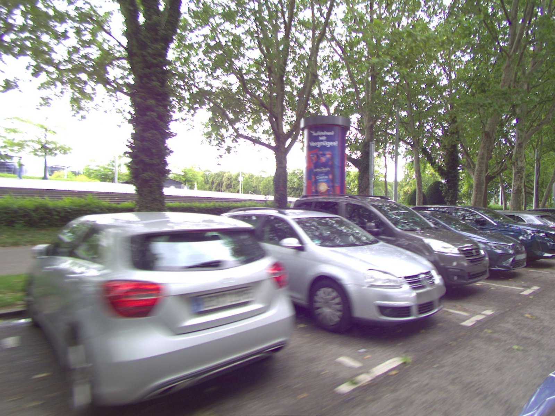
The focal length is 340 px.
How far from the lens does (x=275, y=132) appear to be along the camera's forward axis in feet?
57.1

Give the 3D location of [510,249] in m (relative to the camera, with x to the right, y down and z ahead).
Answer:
(4.87, 0.84, 7.11)

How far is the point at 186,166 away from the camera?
7379 centimetres

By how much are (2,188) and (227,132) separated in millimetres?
13331

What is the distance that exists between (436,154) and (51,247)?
130 feet

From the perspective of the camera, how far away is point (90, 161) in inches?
3093

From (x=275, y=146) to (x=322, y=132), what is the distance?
7516 mm

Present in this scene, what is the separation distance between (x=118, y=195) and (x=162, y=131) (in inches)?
470

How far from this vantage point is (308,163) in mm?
10804

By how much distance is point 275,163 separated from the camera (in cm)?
1794

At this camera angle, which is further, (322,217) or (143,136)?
(143,136)

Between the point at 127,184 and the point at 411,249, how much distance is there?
40.7 feet

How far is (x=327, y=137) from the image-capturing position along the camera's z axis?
10447 mm

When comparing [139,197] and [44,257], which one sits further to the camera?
[139,197]

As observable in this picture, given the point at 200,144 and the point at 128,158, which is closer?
the point at 128,158

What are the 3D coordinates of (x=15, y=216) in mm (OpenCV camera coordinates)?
(-9078, 273, 12130)

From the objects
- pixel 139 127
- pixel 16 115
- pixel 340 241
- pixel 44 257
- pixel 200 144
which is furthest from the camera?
pixel 16 115

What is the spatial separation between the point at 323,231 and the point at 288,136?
39.0 feet

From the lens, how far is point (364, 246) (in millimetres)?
4686

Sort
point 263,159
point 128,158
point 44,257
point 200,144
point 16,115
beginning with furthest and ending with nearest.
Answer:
1. point 16,115
2. point 200,144
3. point 263,159
4. point 128,158
5. point 44,257

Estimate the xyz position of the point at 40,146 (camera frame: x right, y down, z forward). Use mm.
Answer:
(-23548, -5854, 34672)

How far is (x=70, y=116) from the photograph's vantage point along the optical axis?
19.4m

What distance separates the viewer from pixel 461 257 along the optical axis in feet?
18.2
